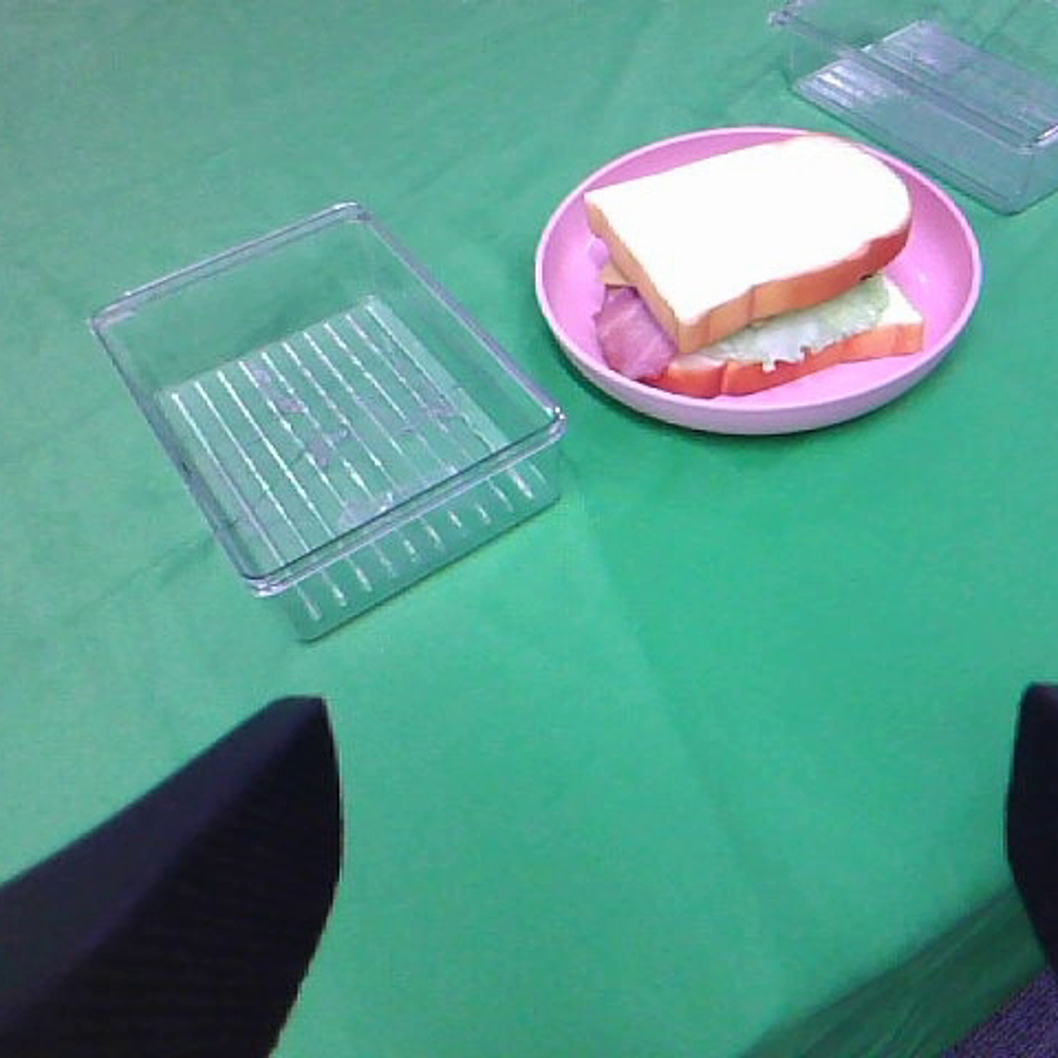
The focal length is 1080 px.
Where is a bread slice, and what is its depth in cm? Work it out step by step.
Position in the image: (730, 241)
Edge pixels: (628, 277), (893, 173)
Size in the image = √((893 − 628)² + (277 − 173)²) = 285 px
Actual size ≈ 13.4 cm
Depth = focal length × actual size / size in the image = 1080 × 13.4 / 285 = 50.8 cm
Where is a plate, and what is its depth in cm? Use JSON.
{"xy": [935, 270], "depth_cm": 52.6}
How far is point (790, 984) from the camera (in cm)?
33.5
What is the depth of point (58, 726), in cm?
40.1
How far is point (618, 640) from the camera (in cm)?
41.6
